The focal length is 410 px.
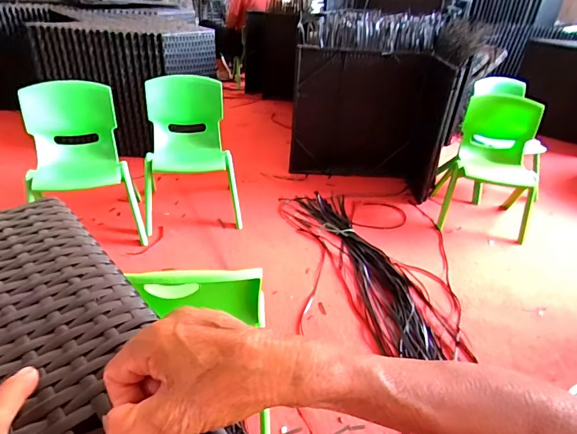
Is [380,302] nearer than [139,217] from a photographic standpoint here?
Yes

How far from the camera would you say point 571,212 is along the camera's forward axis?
7.856 feet

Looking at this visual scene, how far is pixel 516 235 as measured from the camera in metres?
1.556

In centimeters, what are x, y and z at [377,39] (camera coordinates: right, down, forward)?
(38.4, -76.4, 176.1)

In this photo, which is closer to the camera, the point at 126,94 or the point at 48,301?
the point at 48,301

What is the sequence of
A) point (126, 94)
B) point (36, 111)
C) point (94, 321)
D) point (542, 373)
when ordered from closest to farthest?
point (94, 321)
point (542, 373)
point (36, 111)
point (126, 94)

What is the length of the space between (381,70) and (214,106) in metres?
0.776

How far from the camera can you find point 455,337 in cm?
118.4

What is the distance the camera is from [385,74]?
1.829 m

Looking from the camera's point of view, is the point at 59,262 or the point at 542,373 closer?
the point at 59,262

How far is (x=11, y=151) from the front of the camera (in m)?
2.055

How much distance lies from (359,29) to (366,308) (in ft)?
3.772

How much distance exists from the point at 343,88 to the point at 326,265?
0.934 metres

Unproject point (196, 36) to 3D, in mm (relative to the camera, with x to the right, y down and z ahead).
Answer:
(-432, -843, 1914)

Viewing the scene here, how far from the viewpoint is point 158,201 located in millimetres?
1801

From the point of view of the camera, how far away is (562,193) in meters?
2.433

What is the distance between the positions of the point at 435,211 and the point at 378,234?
0.295m

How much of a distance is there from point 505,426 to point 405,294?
115.4 centimetres

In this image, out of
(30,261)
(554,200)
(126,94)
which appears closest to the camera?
(30,261)

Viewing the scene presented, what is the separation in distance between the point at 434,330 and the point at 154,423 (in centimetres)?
114.2

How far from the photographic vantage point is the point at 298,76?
5.898 feet

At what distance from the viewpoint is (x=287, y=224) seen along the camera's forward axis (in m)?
1.640

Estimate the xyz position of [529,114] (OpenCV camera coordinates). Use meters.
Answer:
(0.890, -0.376, 1.507)
